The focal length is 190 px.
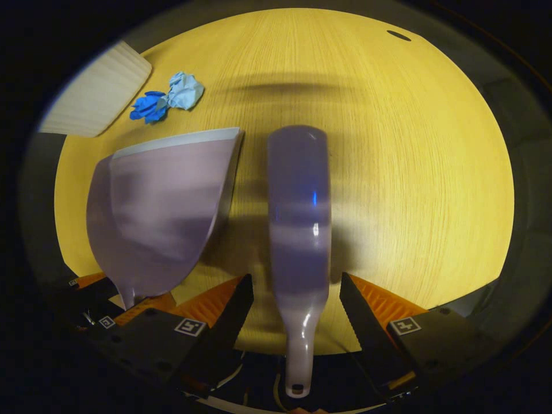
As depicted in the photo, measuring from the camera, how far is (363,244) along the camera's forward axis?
13.8 centimetres

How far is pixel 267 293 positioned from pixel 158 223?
5.09 inches

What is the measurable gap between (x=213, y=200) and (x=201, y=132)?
0.075 meters

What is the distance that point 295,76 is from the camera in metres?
0.139

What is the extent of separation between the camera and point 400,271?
0.437ft

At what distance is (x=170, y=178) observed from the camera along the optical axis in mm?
154

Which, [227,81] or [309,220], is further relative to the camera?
[227,81]

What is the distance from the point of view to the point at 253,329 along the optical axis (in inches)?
6.04

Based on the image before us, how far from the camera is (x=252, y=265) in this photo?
150mm

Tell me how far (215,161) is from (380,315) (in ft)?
0.573

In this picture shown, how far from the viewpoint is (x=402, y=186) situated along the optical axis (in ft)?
0.430

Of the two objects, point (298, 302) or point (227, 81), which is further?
point (227, 81)

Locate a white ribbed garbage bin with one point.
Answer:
(95, 98)

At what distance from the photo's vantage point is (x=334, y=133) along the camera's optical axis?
13.7cm

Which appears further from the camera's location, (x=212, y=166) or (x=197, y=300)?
(x=212, y=166)

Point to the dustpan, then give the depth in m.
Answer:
(164, 207), 0.155 m

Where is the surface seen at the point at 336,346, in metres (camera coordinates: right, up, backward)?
(0.065, -0.182, -0.144)

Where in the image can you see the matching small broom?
(299, 213)

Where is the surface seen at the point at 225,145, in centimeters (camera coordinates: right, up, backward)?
(-4.5, 6.1, -14.8)

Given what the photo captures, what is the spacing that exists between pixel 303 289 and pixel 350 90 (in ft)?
0.646
